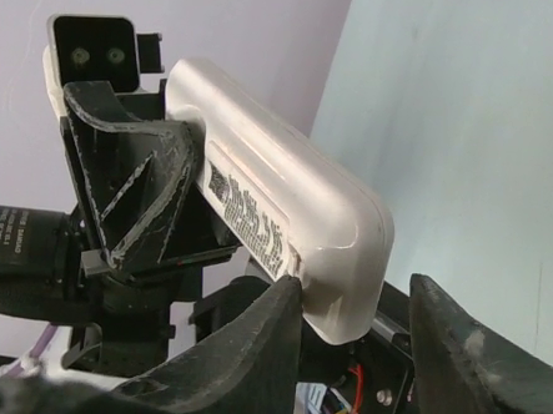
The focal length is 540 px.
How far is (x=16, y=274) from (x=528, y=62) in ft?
1.211

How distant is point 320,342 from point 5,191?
0.421m

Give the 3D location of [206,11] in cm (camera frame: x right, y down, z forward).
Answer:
(-8.4, -24.6, 70.7)

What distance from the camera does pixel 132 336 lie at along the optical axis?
0.365 m

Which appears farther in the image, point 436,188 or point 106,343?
point 436,188

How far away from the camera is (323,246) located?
14.1 cm

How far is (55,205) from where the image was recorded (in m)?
0.686

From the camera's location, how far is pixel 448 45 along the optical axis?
0.484m

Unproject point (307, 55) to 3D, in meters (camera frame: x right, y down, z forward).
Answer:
(0.047, -0.213, 0.765)

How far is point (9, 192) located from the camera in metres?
0.670

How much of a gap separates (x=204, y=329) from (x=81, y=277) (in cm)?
13.8

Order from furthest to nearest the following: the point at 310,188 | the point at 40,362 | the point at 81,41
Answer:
the point at 40,362 > the point at 81,41 > the point at 310,188

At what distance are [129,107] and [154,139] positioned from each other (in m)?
0.086

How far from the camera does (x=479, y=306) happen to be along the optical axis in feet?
1.242

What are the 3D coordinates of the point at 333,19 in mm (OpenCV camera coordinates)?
(84, -266, 766)

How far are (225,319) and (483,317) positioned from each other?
0.200 meters

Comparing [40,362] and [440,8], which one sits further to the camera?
[440,8]

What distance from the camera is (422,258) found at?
1.480 ft

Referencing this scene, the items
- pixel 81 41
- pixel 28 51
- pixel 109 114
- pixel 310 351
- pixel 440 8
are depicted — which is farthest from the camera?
pixel 28 51

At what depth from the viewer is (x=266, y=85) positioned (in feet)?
2.466

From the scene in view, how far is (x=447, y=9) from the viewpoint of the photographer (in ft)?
1.629

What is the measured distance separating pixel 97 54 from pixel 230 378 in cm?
27.3

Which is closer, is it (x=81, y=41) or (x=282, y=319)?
(x=282, y=319)
